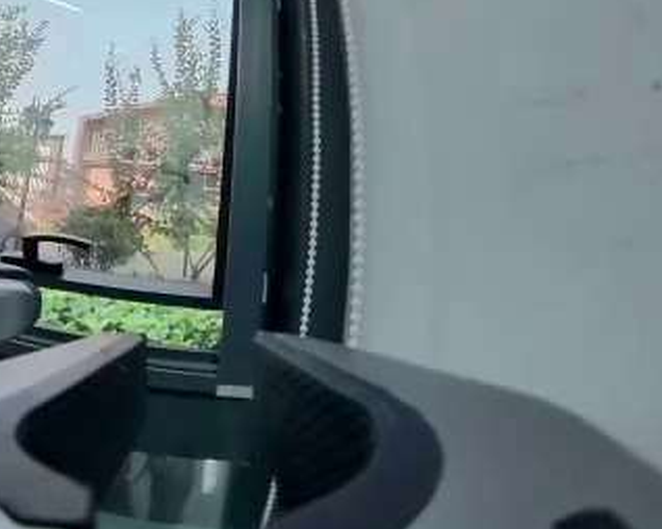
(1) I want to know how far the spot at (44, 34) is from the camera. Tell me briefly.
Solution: Approximately 25 centimeters.
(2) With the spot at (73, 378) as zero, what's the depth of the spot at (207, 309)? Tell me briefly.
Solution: 42 centimeters farther.
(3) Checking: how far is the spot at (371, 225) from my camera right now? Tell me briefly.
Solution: Depth: 21 centimeters.
